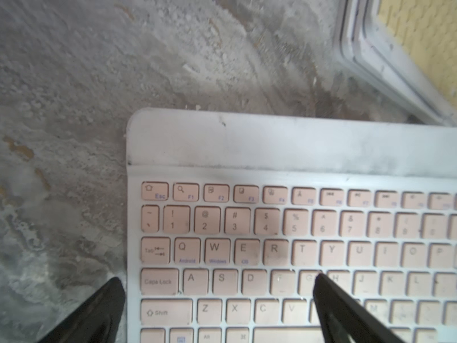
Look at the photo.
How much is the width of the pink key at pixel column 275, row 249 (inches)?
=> It measures about 0.6in.
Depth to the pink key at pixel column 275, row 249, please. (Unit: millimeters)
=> Roughly 108mm.
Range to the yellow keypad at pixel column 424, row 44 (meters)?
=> Around 0.180m.
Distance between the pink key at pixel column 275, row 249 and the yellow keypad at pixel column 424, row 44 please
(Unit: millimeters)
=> ~235mm
